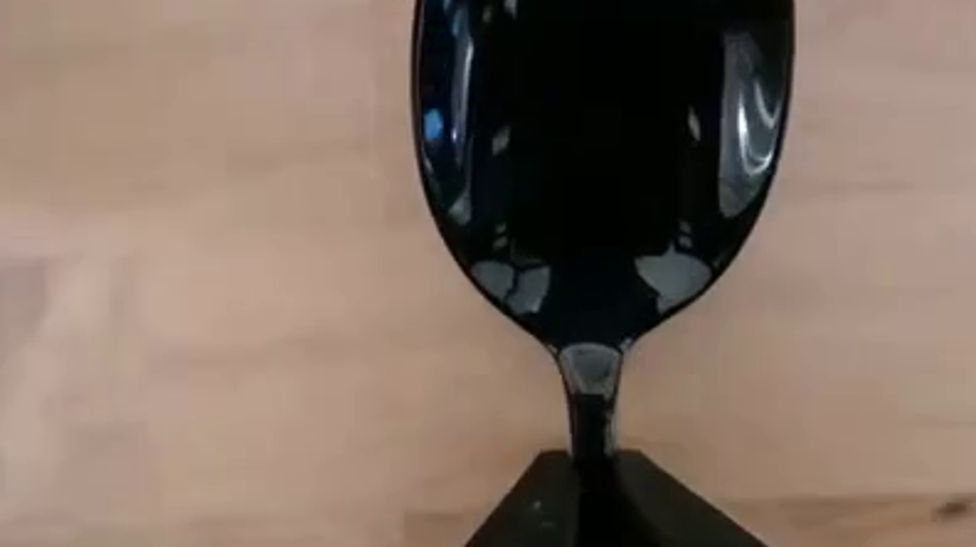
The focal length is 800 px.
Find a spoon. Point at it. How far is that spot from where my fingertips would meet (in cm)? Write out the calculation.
Where the fingertips would meet: pixel (583, 493), depth: about 11.0 cm
Spoon: pixel (605, 72), depth: about 9.8 cm
Forward = object depth - fingertip depth = 9.8 - 11.0 = -1.2 cm
Right of the fingertips: about 0.2 cm
Down from the fingertips: about -5.4 cm
Total distance = sqrt(forward^2 + right^2 + down^2) = sqrt((-1.2)^2 + 0.2^2 + (-5.4)^2) = 5.5 cm
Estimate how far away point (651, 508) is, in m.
0.08
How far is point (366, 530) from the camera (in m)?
0.14
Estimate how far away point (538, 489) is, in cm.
8.8
